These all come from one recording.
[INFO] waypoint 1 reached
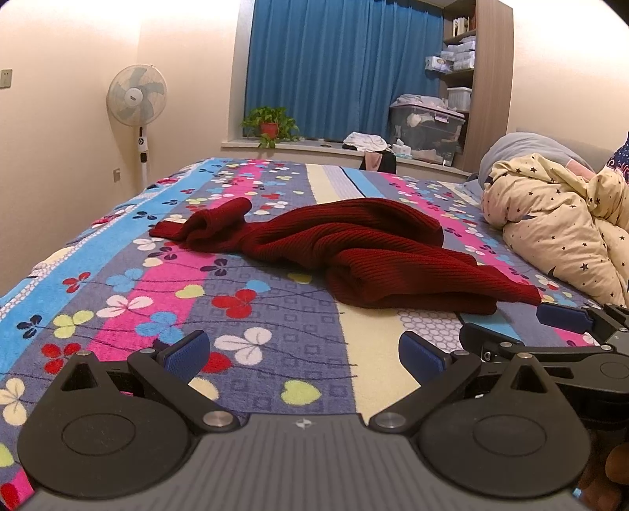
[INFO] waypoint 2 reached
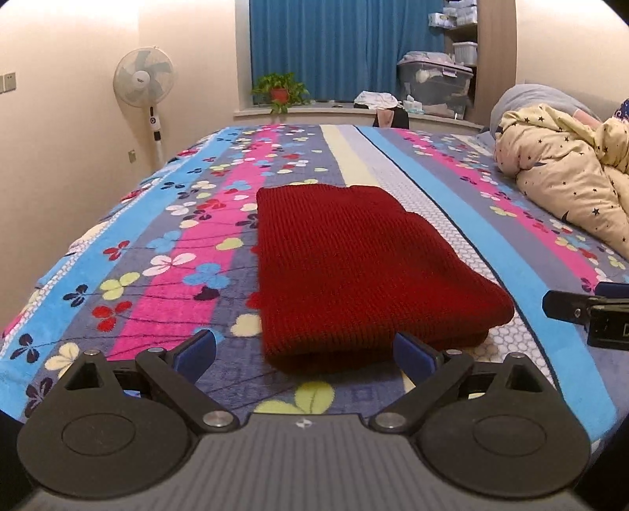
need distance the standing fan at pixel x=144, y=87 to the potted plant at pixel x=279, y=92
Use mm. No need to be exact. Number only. 1032
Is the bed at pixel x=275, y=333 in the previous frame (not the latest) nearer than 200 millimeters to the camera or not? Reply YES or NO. NO.
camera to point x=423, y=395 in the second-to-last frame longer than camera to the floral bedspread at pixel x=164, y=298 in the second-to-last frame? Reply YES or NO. NO.
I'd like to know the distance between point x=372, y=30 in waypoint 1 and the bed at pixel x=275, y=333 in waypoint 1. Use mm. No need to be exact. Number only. 2928
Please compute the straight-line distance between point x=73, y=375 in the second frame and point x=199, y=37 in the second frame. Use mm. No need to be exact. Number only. 2332
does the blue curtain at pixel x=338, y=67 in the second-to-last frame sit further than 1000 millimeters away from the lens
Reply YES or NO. YES.
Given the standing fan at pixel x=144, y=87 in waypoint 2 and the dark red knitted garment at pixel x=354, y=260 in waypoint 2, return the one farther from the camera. standing fan
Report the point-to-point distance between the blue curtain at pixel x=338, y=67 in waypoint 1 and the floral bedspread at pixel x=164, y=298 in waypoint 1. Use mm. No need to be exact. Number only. 2657
